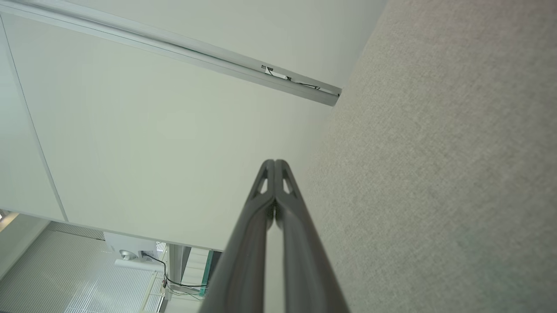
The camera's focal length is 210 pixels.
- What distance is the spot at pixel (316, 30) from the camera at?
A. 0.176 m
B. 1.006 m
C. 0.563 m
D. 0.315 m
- C
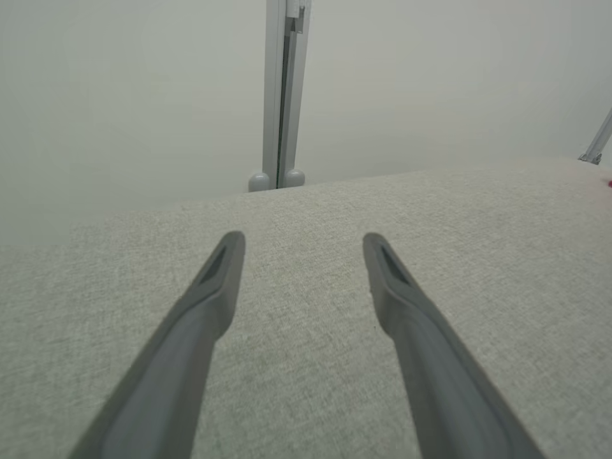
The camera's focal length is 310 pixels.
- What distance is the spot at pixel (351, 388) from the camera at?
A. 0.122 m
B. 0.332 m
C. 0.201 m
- A
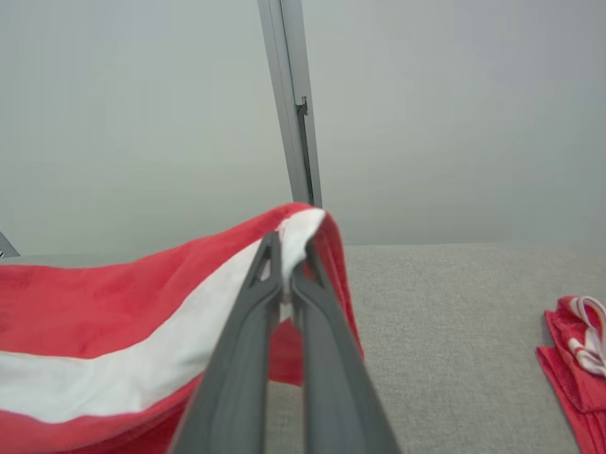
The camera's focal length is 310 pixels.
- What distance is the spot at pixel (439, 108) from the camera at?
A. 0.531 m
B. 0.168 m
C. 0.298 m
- A
